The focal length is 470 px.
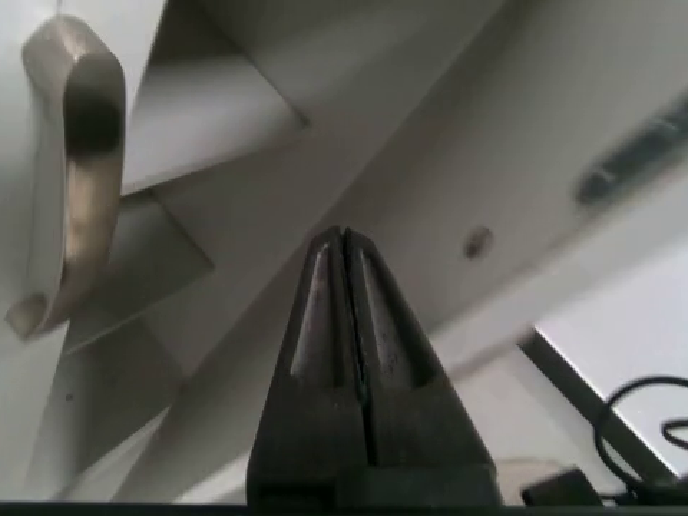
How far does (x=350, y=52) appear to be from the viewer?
36.8cm

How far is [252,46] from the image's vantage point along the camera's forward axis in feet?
1.298

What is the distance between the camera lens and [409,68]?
1.185 feet

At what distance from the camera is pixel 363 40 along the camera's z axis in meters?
0.360
